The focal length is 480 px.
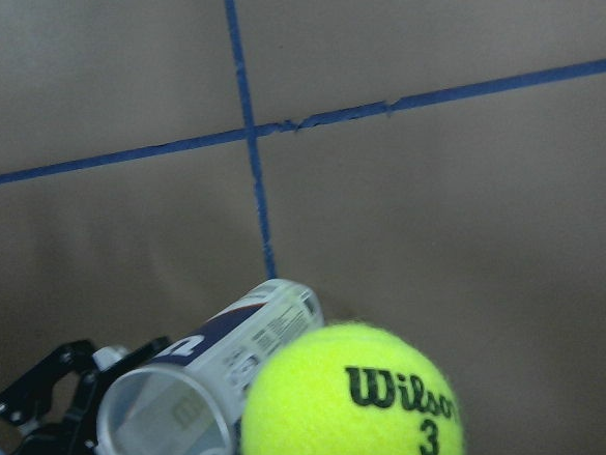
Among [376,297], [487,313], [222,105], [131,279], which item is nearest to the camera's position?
[487,313]

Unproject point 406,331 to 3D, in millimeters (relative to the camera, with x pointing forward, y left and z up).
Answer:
(419, -91, -91)

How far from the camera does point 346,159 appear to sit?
1.384ft

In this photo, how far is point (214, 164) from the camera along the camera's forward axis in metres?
0.461

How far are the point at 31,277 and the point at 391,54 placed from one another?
45.3 centimetres

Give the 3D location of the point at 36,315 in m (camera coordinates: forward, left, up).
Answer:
(0.547, 0.302, -0.100)

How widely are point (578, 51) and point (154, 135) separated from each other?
0.378 m

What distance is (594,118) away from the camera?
1.185 ft

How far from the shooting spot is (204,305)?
0.479m

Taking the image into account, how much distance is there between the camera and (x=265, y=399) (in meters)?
0.146

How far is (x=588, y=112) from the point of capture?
1.187ft

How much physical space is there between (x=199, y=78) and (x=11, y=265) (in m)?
0.313

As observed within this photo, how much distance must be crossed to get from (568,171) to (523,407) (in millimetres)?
196

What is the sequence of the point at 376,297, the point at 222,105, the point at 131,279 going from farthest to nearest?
1. the point at 131,279
2. the point at 222,105
3. the point at 376,297

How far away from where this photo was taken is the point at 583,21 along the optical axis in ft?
1.174

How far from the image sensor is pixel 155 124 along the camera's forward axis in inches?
18.80

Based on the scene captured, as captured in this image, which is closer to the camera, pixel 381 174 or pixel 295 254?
pixel 381 174

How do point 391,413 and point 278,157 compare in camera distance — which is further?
point 278,157

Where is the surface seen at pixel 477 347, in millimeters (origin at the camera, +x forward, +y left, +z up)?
(402, -147, -102)

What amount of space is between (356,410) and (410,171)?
302mm

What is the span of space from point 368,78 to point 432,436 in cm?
33.5

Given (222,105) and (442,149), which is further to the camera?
(222,105)

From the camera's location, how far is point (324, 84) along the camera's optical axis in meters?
0.422
